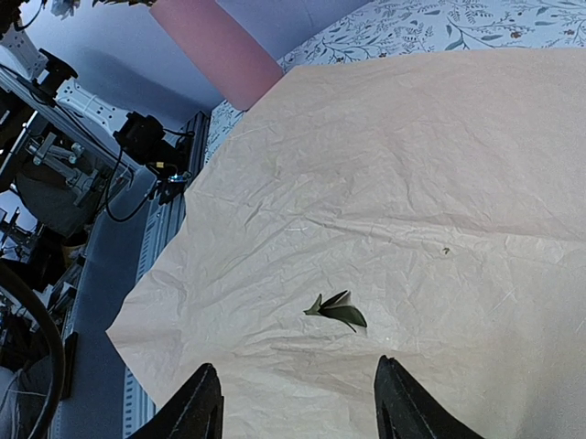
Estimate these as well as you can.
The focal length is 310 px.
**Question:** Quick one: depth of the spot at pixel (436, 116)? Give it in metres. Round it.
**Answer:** Looks like 0.29 metres.

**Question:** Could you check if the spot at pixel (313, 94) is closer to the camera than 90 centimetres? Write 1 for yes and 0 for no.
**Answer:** 1

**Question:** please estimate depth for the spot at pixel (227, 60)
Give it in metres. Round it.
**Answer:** Around 0.48 metres.

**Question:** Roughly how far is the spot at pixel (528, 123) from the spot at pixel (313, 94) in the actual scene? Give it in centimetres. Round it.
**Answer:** It's about 29 centimetres.

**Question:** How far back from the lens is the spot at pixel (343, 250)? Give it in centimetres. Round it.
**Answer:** Around 27 centimetres.

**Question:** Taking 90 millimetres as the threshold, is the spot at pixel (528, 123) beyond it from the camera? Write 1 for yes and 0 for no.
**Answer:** 1

